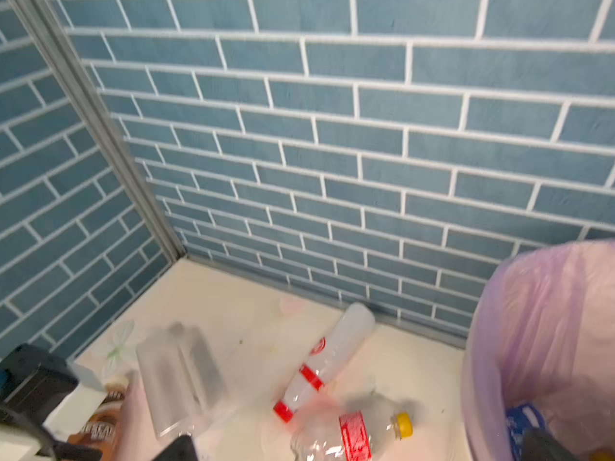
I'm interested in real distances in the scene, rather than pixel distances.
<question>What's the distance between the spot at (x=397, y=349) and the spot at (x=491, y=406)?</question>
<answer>around 39.4cm</answer>
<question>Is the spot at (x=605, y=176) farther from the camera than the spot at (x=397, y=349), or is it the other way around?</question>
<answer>the spot at (x=397, y=349)</answer>
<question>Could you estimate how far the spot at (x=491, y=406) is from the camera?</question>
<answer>around 17.5cm</answer>
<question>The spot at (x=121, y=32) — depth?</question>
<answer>around 51.4cm</answer>
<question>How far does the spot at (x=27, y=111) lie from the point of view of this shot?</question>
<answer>around 59.4cm</answer>
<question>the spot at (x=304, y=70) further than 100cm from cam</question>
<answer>no</answer>
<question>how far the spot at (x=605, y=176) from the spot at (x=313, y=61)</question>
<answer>around 33.1cm</answer>
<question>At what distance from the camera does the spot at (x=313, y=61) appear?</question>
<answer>around 38.6cm</answer>
